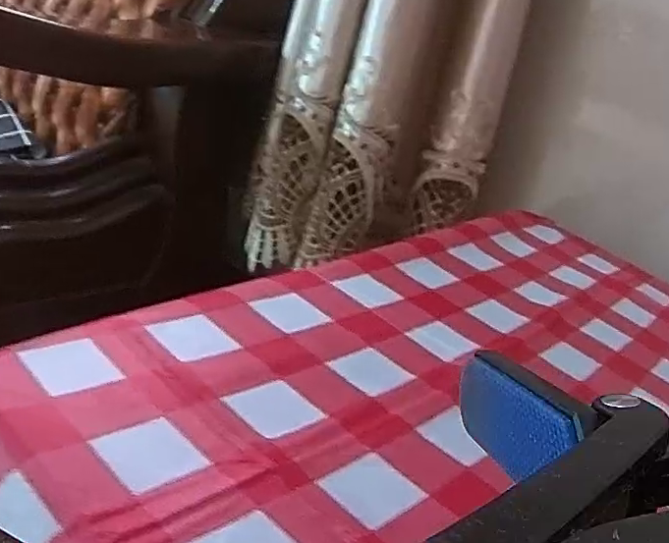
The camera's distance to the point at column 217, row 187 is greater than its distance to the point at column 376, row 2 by 145 mm.
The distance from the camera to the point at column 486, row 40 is 611 mm.
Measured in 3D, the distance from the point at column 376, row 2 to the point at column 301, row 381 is 384 mm.
